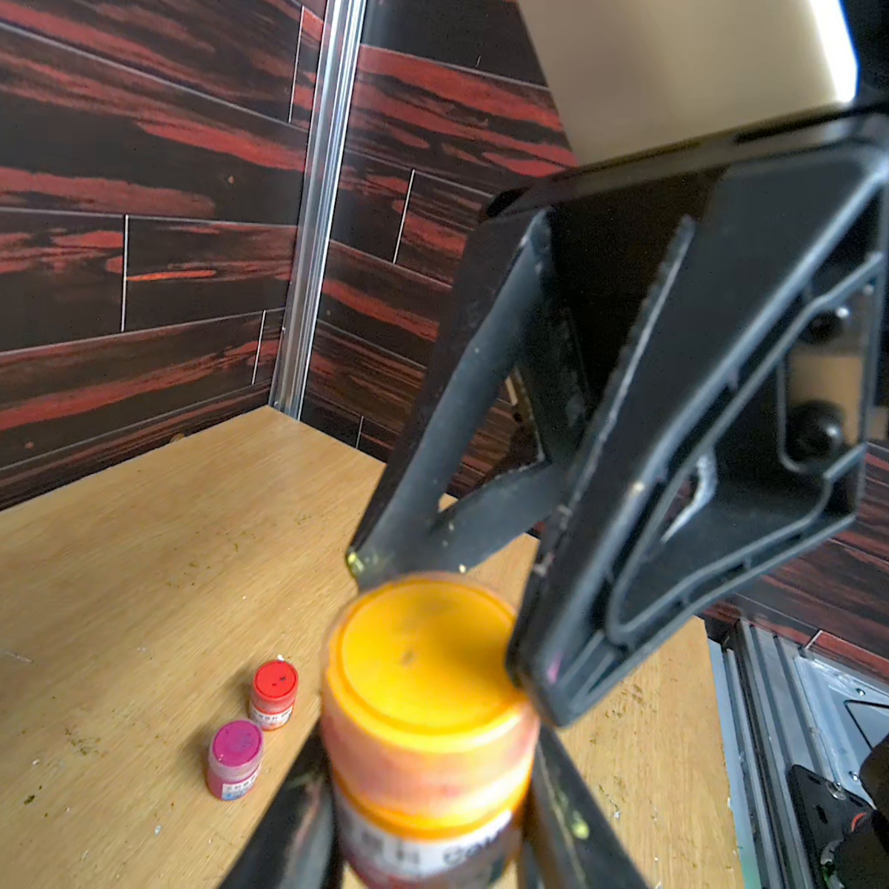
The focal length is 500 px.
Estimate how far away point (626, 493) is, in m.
0.074
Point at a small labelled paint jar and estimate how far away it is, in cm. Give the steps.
Location: (426, 714)
Opposite edges: (322, 731), (538, 731)
Apparent size = 538 - 322 = 216 px
Actual size ≈ 3.0 cm
Distance from the camera = focal length * actual size / apparent size = 500 * 3.0 / 216 = 6.9 cm
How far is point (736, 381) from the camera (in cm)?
7.8
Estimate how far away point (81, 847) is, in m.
0.281
